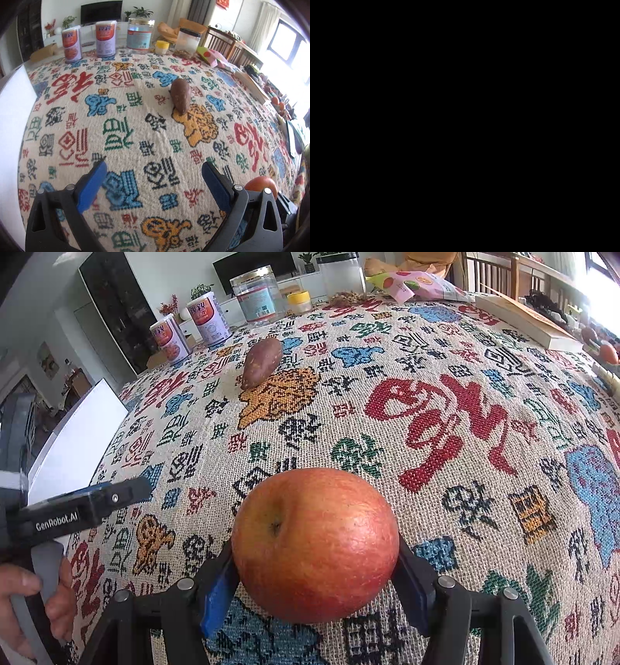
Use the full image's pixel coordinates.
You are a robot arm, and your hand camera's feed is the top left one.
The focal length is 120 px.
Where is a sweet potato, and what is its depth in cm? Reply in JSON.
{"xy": [180, 96], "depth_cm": 19.6}
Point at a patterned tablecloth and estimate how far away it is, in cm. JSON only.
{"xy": [124, 136], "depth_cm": 16.9}
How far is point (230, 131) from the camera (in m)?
0.211
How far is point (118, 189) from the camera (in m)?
0.126
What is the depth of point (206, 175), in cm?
9.5
